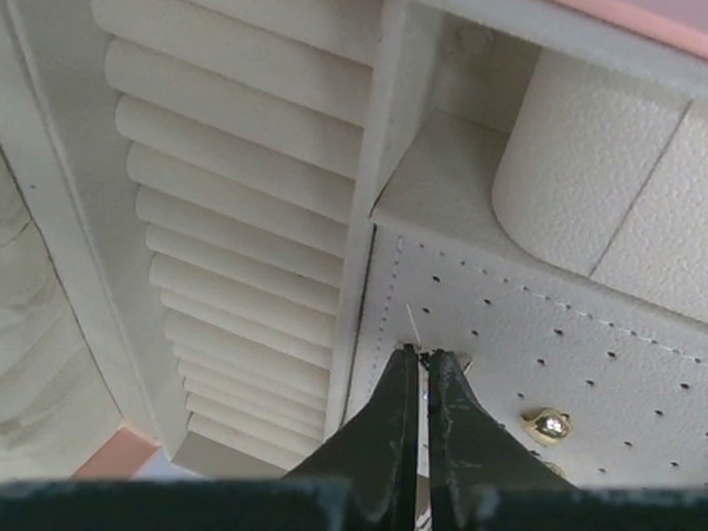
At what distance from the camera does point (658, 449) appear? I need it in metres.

0.146m.

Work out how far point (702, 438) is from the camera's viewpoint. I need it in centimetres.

13.6cm.

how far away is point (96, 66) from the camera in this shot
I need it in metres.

0.137m.

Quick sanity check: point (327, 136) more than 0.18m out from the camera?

No.

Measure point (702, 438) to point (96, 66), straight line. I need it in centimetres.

15.0cm.

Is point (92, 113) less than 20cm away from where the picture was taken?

Yes.

